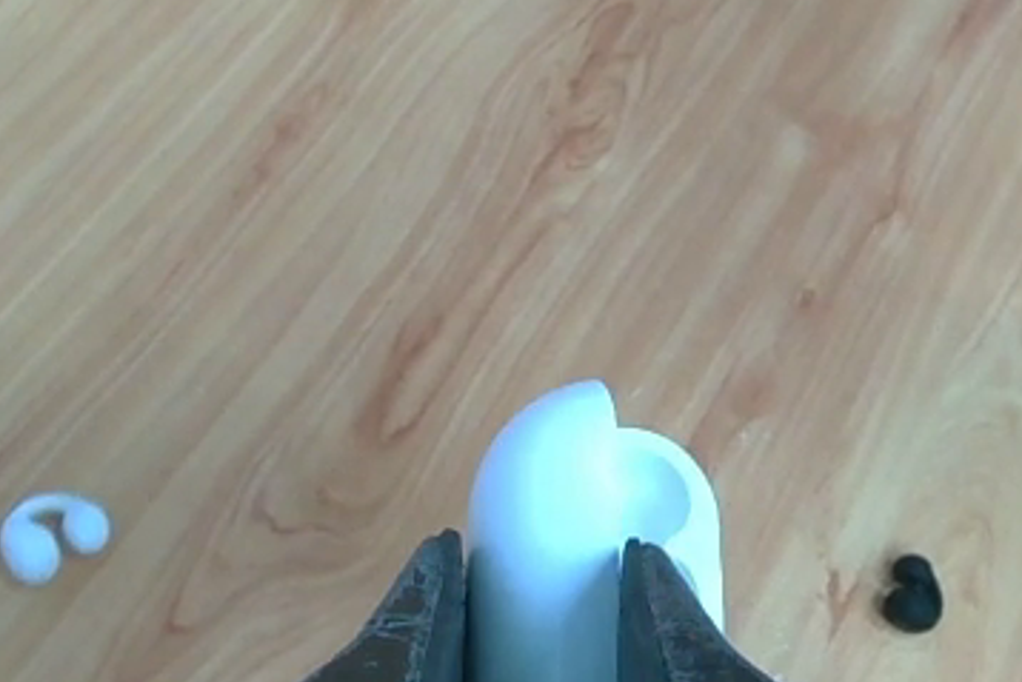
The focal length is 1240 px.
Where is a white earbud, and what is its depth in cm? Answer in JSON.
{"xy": [27, 546], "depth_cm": 33.2}
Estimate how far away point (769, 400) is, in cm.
43.3
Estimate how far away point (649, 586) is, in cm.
12.8
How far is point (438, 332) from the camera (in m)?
0.40
